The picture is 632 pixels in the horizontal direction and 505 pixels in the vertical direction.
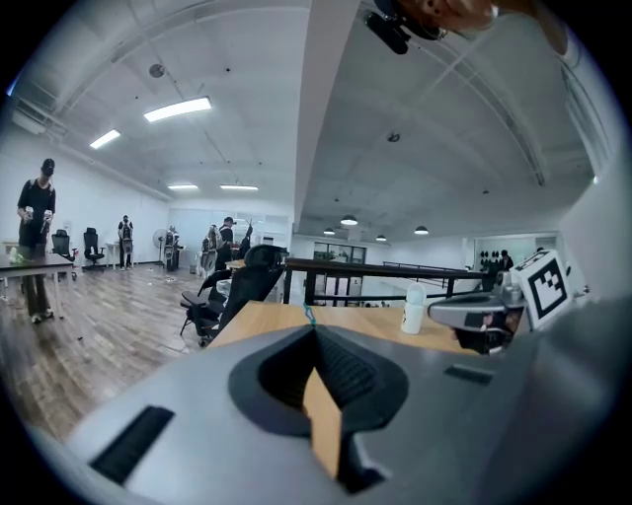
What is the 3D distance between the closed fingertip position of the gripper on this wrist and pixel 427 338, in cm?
65.0

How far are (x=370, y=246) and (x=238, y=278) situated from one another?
656.9 cm

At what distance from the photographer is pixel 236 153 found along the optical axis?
345.1 cm

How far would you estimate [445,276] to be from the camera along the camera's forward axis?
3.653ft

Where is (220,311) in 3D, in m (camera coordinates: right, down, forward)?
(-0.806, 0.516, 1.116)

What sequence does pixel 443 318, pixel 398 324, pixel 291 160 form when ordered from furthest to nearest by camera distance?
pixel 291 160 → pixel 398 324 → pixel 443 318

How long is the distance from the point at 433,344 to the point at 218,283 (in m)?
1.567

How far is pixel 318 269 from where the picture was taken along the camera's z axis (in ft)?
3.091

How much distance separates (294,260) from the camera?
0.920 metres

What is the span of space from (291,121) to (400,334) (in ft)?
12.228

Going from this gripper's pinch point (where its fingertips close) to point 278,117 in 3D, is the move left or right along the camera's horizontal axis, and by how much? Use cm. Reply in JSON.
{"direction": "left", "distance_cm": 71.5}

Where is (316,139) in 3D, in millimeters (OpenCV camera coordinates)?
(25, -1141, 1300)

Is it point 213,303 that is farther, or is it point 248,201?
point 248,201

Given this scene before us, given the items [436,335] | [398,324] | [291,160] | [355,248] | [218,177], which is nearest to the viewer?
[436,335]

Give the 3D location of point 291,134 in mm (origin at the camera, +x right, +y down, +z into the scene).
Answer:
(-511, -2708, 2894)

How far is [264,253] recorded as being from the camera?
0.921 m

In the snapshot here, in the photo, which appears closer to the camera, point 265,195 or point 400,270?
point 400,270

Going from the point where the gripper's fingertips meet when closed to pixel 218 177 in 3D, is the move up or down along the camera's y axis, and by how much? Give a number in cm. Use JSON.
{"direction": "up", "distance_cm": 275.9}

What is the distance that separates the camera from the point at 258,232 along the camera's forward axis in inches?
202.21

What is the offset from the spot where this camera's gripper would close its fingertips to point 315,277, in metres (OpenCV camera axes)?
(0.001, 0.114, 0.838)

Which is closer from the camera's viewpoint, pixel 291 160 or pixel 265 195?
pixel 291 160

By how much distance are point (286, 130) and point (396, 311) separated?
3810 mm

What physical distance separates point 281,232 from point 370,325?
16.899 feet

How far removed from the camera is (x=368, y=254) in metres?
6.557

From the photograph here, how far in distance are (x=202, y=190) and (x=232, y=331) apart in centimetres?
597.4

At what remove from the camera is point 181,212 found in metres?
4.036

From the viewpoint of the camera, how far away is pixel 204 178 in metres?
4.369
